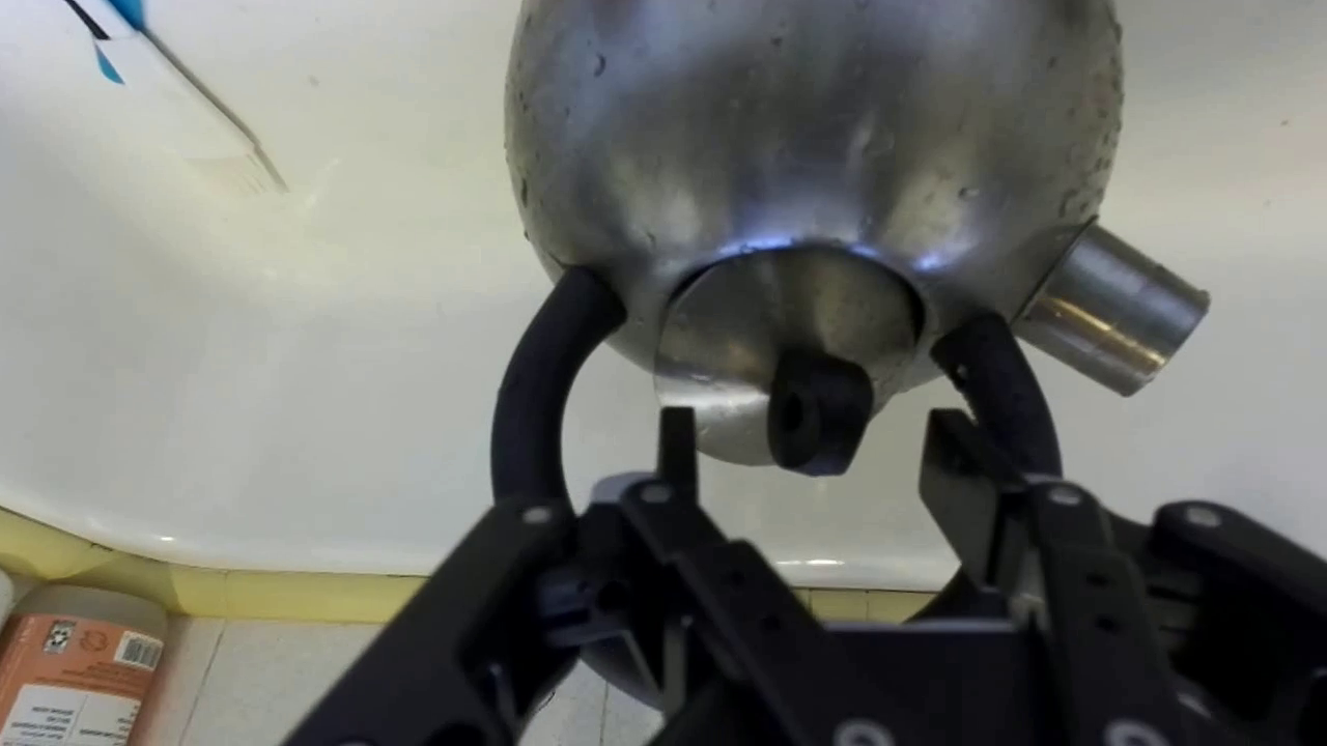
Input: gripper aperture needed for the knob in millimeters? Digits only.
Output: 20
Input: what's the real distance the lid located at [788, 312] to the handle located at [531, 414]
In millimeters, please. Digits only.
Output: 55
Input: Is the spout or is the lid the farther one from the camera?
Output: spout
